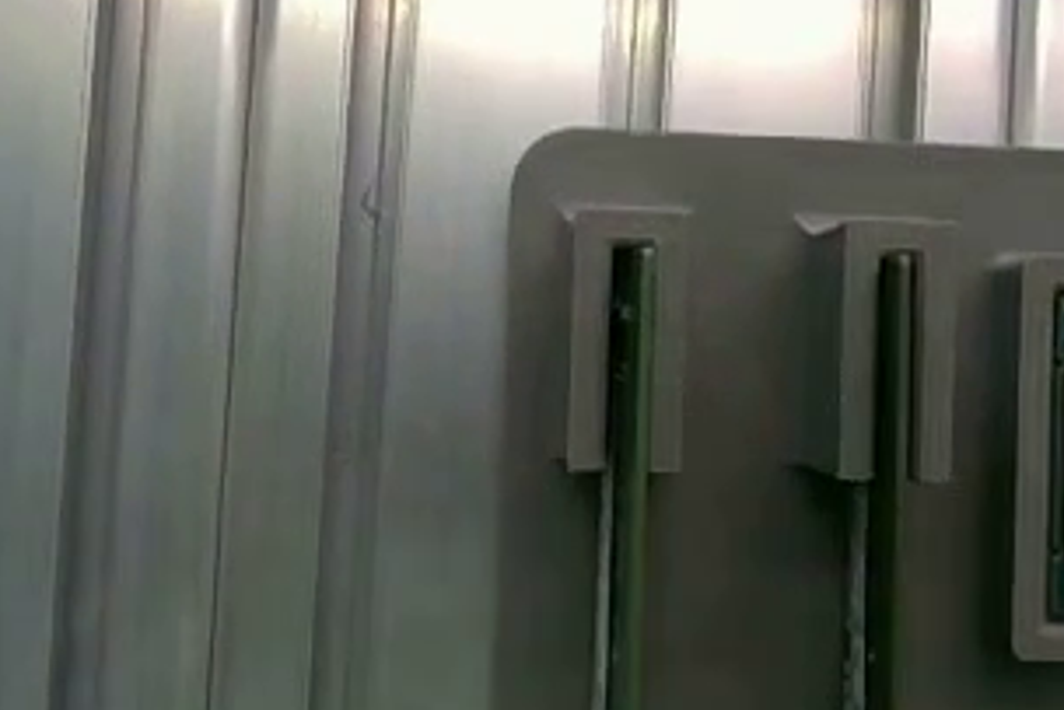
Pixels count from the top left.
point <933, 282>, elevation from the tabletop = 0.032 meters
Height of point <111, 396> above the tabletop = 0.000 meters
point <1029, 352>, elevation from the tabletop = 0.020 meters
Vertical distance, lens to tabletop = 0.214 meters
